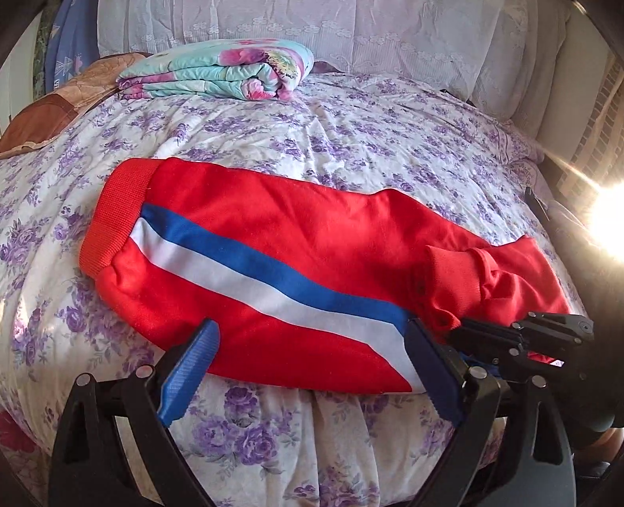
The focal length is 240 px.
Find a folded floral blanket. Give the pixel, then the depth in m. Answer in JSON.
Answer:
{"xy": [218, 71], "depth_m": 0.367}

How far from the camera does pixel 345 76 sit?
65.3 cm

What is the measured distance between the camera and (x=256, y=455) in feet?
0.280

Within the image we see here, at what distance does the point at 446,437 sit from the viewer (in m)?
0.107

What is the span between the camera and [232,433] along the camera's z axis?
0.089 m

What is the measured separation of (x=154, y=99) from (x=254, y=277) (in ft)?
1.614

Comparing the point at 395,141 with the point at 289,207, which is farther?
the point at 395,141

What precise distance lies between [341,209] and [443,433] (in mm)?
191

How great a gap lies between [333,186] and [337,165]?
0.048m

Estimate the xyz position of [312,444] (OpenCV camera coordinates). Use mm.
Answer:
(0, 98, 97)

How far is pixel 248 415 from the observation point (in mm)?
96

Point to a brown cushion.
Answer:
(48, 114)

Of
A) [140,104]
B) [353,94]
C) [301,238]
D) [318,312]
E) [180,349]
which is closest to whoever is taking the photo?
[180,349]

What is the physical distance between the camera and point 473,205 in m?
0.325

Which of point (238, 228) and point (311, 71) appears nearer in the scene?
point (238, 228)

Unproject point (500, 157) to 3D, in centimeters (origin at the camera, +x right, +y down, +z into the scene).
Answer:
(67.8, -34.7, 63.5)

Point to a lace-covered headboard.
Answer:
(313,24)

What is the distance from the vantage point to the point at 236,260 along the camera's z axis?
0.454 feet

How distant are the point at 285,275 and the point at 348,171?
19.6cm

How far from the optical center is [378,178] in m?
0.300
